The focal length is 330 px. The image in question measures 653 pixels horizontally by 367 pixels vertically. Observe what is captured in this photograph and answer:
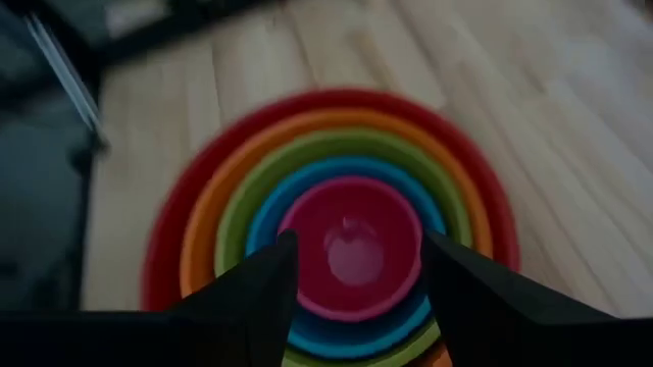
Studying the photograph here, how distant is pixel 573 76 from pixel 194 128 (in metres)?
0.455

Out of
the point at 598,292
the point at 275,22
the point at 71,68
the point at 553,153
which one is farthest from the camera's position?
the point at 275,22

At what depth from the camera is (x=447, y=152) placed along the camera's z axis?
243 millimetres

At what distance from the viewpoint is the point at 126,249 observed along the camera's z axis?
1.276 feet

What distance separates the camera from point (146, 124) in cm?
47.3

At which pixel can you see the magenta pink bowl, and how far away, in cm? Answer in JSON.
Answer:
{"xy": [353, 248], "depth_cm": 27.8}

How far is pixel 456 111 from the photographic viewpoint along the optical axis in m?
0.364

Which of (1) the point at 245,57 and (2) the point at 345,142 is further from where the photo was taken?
(1) the point at 245,57

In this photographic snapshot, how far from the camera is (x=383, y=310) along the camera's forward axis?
232mm

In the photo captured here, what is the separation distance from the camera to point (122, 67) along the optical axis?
1.799ft

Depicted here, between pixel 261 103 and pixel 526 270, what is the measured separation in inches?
13.88

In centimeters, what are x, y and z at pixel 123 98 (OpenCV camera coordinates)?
(-32.0, -13.6, 51.3)

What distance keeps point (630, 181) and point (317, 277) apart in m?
0.288

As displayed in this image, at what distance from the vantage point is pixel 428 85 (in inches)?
15.30

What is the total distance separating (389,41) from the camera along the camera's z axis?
43.4 cm

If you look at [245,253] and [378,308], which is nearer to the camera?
[378,308]

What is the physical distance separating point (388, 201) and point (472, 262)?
0.645 feet

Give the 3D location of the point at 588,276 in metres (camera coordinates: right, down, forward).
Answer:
(0.212, 0.075, 0.268)
